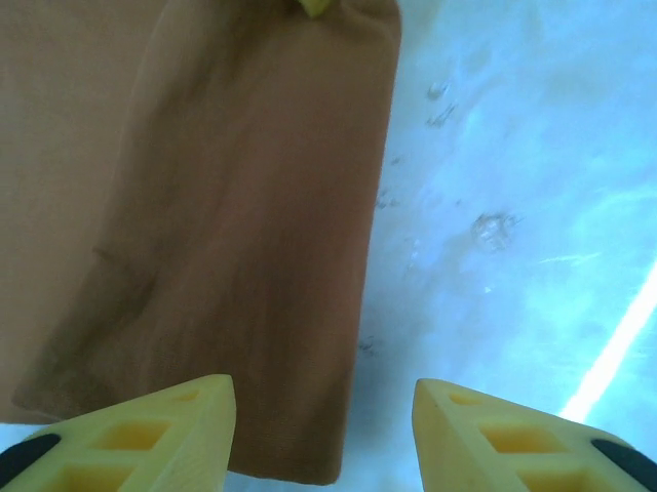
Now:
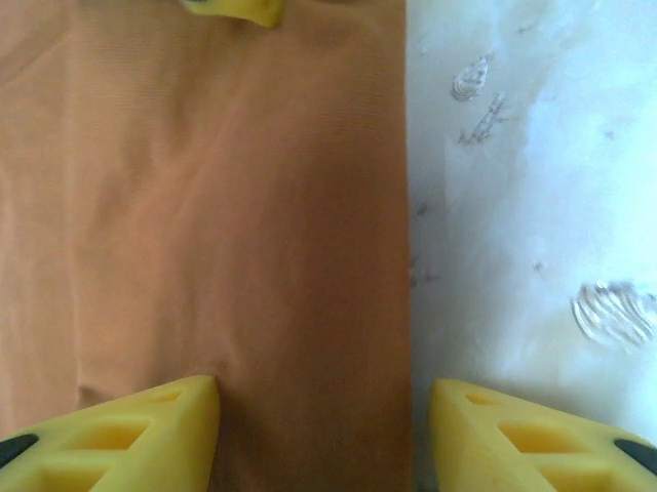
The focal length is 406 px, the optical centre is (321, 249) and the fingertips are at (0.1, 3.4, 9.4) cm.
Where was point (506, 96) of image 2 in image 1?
[457, 104]
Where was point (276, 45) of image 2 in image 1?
[314, 32]
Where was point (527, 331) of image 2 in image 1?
[444, 242]
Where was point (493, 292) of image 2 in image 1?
[429, 215]
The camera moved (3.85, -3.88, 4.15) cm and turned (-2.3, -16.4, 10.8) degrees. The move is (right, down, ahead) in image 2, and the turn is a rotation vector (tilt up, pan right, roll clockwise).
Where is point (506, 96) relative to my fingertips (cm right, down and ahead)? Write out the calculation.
In image 1: (457, 104)
Lens distortion: small
Corrected for the turn = (457, 104) rotated by (2.3, 16.4, -10.8) degrees = (569, 24)
Parallax in y = 24 − 96 = -72 px
Pixels from centre = 24 − 249 = -225 px
Depth = (focal length × move down − pixels from centre × move ahead) ÷ parallax = (406 × (-3.88) − (-225) × 4.15) ÷ (-72) = (-1575.28 − (-933.75)) ÷ (-72) = -641.53 ÷ (-72) = 8.9 cm
Right of the camera = (x − centre x) × depth ÷ focal length = (506 − 321) × 8.9 ÷ 406 = 4.1 cm
Down from the camera = (y − centre y) × depth ÷ focal length = (96 − 249) × 8.9 ÷ 406 = -3.4 cm
Offset = (right, down, depth) − fingertips = (4.1, -3.4, 8.9) − (0.1, 3.4, 9.4) = (4.0, -6.8, -0.5) cm
Would the fingertips close on that exact spot? no
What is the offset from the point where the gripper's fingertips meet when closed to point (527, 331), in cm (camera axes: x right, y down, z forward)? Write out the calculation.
In image 1: (444, 242)
Lens distortion: small
Corrected for the turn = (444, 242) rotated by (2.3, 16.4, -10.8) degrees = (581, 185)
Parallax in y = 185 − 331 = -146 px
Pixels from centre = 185 − 249 = -64 px
Depth = (focal length × move down − pixels from centre × move ahead) ÷ parallax = (406 × (-3.88) − (-64) × 4.15) ÷ (-146) = (-1575.28 − (-265.6)) ÷ (-146) = -1309.68 ÷ (-146) = 9.0 cm
Right of the camera = (x − centre x) × depth ÷ focal length = (527 − 321) × 9.0 ÷ 406 = 4.6 cm
Down from the camera = (y − centre y) × depth ÷ focal length = (331 − 249) × 9.0 ÷ 406 = 1.8 cm
Offset = (right, down, depth) − fingertips = (4.6, 1.8, 9.0) − (0.1, 3.4, 9.4) = (4.5, -1.6, -0.4) cm
Would the fingertips close on that exact spot? maybe
